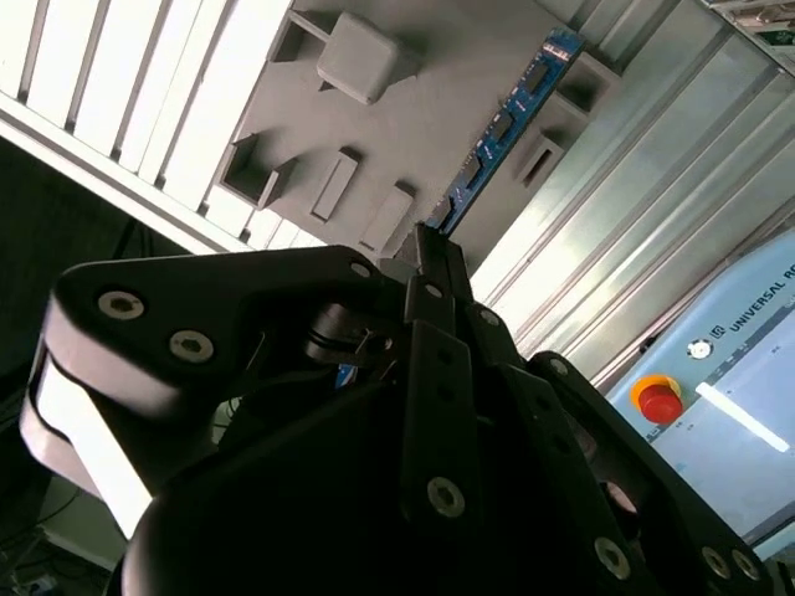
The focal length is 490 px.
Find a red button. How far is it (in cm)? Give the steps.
Location: (658, 400)
Edge pixels: (639, 404), (682, 404)
Span in the image = 682 - 639 = 43 px
Actual span ≈ 3.0 cm
Depth = focal length × actual span / span in the image = 490 × 3.0 / 43 = 34.2 cm
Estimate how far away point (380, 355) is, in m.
0.109
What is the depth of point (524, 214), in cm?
36.7
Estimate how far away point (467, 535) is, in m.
0.063
